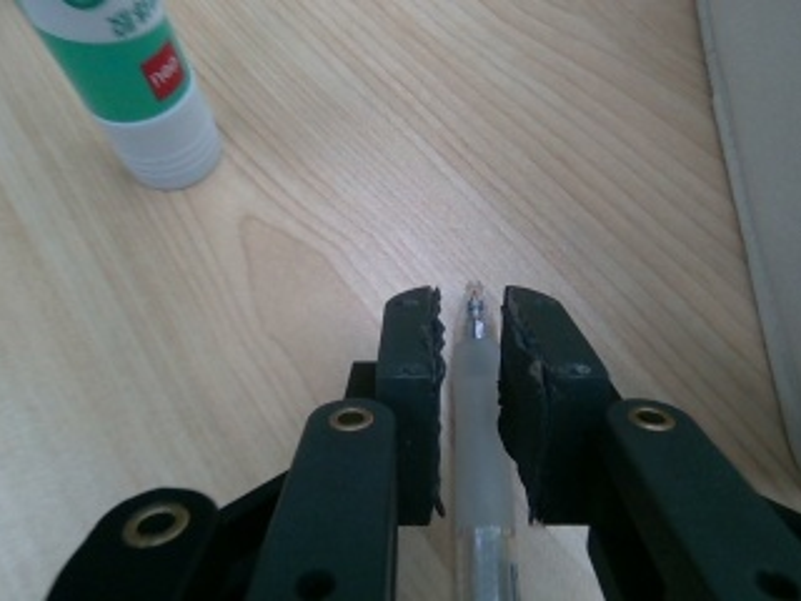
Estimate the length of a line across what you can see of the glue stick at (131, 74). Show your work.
True size ≈ 2.4 cm
Edge pixels: (88, 104), (179, 43)
Size in the image = √((179 − 88)² + (104 − 43)²) = 110 px
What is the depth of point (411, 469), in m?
0.077
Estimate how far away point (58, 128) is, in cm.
15.5
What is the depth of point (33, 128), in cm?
15.4
